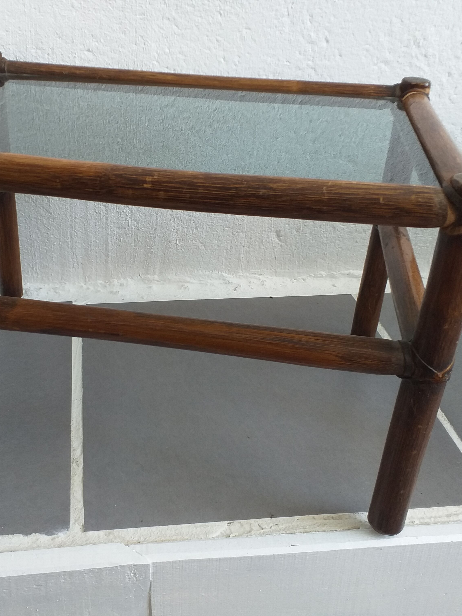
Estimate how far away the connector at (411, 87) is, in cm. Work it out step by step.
Edge pixels: (397, 87), (430, 85)
Actual size ≈ 4.1 cm
Size in the image = √((430 - 397)² + (87 - 85)²) = 33 px
Focal length ≈ 650 px
Depth = focal length · actual size / size in the image = 650 · 4.1 / 33 = 80.8 cm
